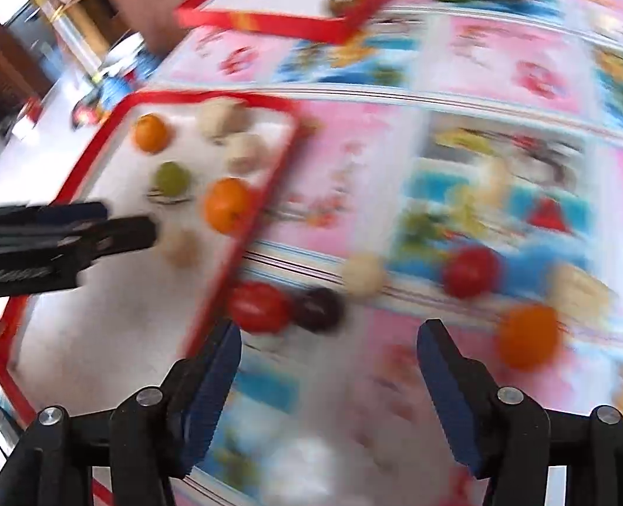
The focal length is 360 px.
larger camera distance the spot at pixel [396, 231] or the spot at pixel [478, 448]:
The spot at pixel [396, 231].
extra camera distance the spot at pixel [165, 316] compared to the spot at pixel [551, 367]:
0.07 m.
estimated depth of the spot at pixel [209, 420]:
0.08 m.
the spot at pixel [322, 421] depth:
0.18 m.
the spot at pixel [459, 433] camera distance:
0.07 m.
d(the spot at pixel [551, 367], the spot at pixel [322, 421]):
0.13 m.
